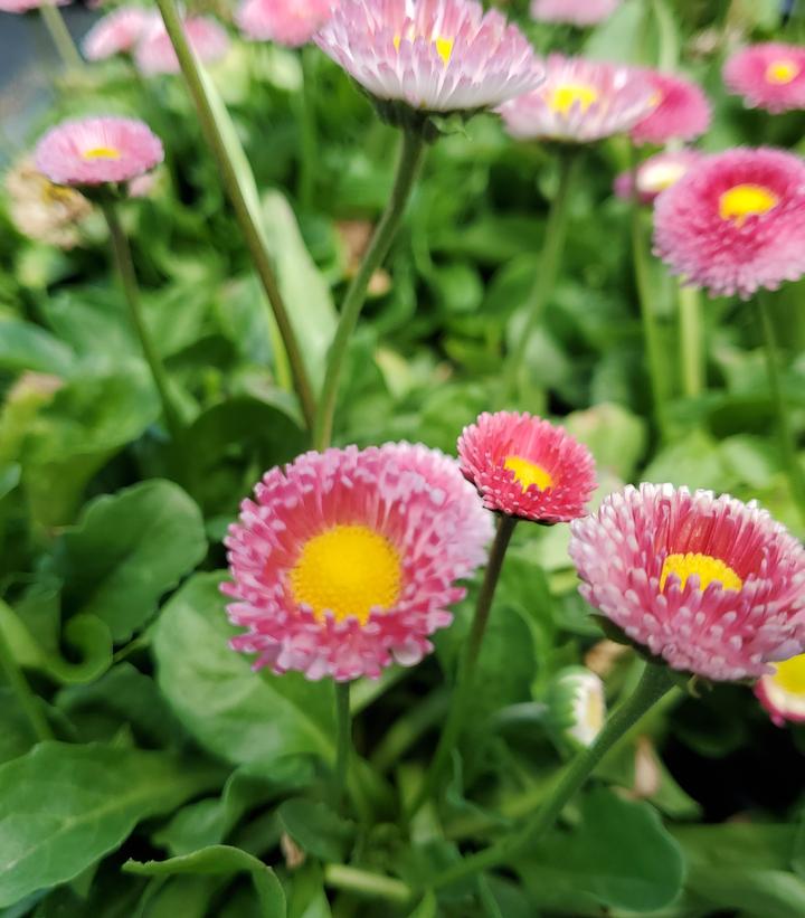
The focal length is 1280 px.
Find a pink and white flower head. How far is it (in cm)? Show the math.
Pixel: (352, 559)
Edge pixels: (231, 642), (469, 485)
Apparent span = √((469 − 231)² + (642 − 485)²) = 285 px
Real span ≈ 3.5 cm
Depth = focal length × real span ÷ apparent span = 1280 × 3.5 ÷ 285 = 15.7 cm
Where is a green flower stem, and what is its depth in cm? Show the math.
Pixel: (363, 278)
Edge pixels: (313, 446), (414, 131)
Apparent span = √((414 − 313)² + (446 − 131)²) = 331 px
Real span ≈ 5.1 cm
Depth = focal length × real span ÷ apparent span = 1280 × 5.1 ÷ 331 = 19.7 cm
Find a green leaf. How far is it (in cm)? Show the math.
Pixel: (234, 685)
Edge pixels: (162, 614), (330, 759)
Apparent span = √((330 − 162)² + (759 − 614)²) = 222 px
Real span ≈ 3.8 cm
Depth = focal length × real span ÷ apparent span = 1280 × 3.8 ÷ 222 = 21.9 cm
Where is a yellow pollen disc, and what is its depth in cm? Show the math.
Pixel: (347, 573)
Edge pixels: (291, 578), (401, 567)
Apparent span = √((401 − 291)² + (578 − 567)²) = 111 px
Real span ≈ 1.4 cm
Depth = focal length × real span ÷ apparent span = 1280 × 1.4 ÷ 111 = 16.1 cm
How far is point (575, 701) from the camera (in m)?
0.207
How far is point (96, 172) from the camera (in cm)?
21.2
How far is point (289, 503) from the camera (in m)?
0.160
